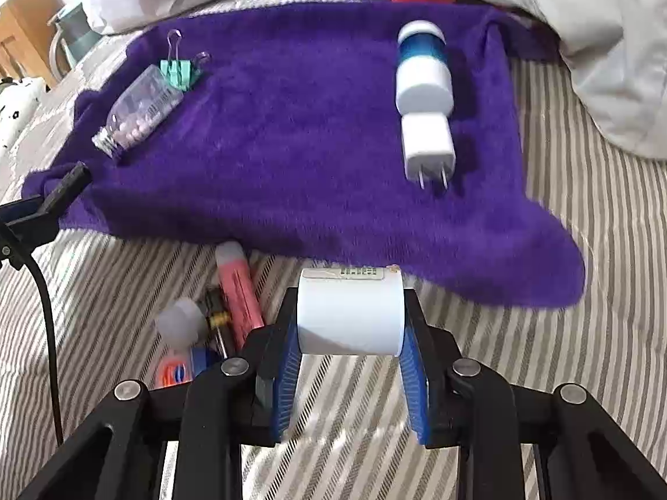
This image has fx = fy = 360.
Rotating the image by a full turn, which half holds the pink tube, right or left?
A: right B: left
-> B
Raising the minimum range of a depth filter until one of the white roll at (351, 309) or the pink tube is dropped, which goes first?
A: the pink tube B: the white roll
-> B
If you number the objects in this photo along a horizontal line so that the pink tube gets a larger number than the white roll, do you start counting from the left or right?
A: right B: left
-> A
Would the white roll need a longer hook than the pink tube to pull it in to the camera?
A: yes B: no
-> B
